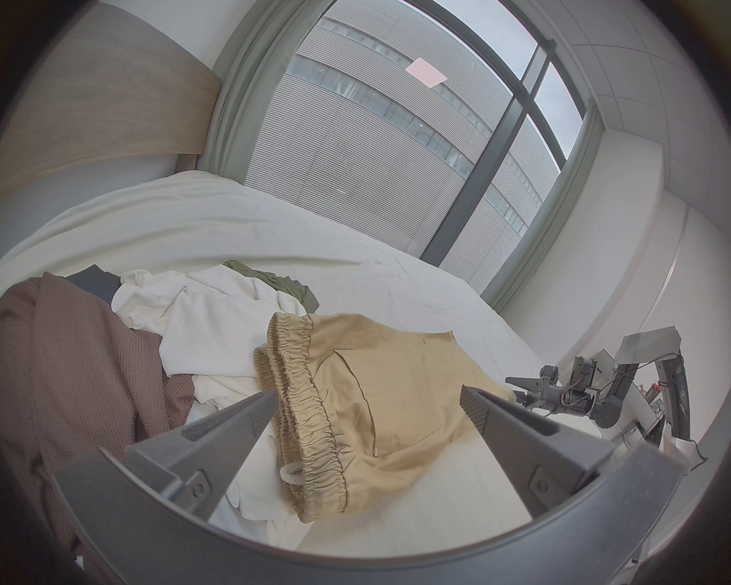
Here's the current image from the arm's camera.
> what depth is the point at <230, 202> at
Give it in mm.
538
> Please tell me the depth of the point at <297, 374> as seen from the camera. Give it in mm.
134
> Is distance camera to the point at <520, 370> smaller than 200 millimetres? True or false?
False
